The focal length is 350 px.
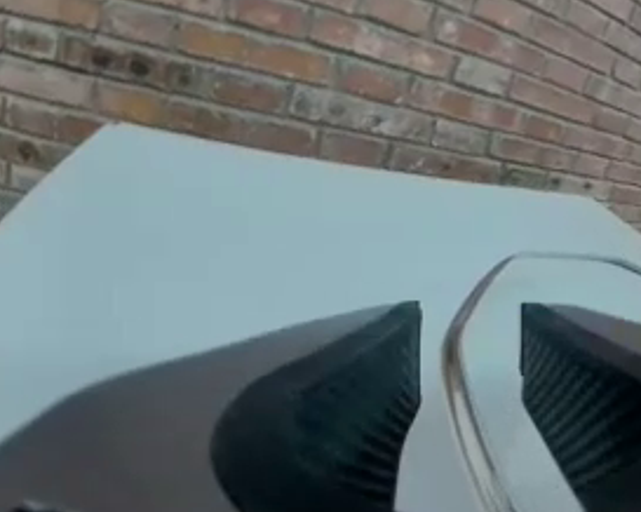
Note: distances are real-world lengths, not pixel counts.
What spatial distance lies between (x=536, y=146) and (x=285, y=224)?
53.8 cm

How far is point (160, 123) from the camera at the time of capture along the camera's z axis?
1.827 feet

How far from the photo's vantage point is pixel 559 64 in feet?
1.590

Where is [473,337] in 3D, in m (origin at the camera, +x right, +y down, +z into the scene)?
(0.115, 0.070, 0.278)

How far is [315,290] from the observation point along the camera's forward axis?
0.302 meters

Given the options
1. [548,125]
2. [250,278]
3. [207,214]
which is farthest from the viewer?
[548,125]

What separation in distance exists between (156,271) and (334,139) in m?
0.379

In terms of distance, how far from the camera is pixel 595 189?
676mm

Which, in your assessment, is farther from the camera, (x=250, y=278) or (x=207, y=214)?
(x=207, y=214)

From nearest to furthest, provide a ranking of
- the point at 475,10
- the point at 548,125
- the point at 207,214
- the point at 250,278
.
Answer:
the point at 250,278 < the point at 207,214 < the point at 475,10 < the point at 548,125

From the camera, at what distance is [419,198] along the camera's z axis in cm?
45.2

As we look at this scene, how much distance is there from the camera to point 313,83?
1.697 feet

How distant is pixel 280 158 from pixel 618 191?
828 mm

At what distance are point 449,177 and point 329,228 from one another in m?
0.361

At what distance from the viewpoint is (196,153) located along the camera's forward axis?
43.1 cm

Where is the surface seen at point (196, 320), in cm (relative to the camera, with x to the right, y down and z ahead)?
(-8.3, 4.4, 26.2)

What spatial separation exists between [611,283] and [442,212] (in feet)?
0.761

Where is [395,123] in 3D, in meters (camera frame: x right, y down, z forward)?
(0.115, -0.216, 0.559)

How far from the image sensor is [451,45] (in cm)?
47.3

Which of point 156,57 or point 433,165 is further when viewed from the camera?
point 433,165

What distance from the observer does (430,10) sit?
1.443ft

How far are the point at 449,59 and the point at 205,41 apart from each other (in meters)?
0.381

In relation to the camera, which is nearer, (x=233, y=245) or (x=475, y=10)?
(x=233, y=245)
